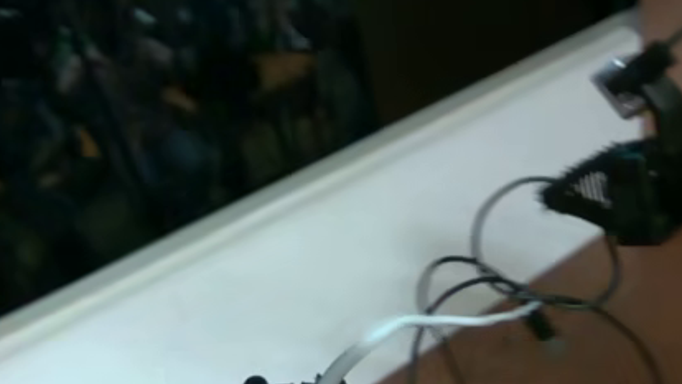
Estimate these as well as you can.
The white wall strip near (178, 333) closer than 500 mm to the lens? (Y/N) Answer: N.
Pixel (447, 14): more than 380 mm from the lens or not? (Y/N) Answer: Y.
Which is nearest the camera out of pixel (2, 374) and pixel (226, 330)? Answer: Pixel (2, 374).
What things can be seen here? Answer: Cables, a white panel, a dark glossy area, a brown surface, black device parts
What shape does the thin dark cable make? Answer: It curls into rounded loops.
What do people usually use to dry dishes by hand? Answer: A dish towel
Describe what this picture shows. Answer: A blurry, tilted view shows a long white panel between a dark reflective area and a brown surface, with loose cables and black device parts near the edges.
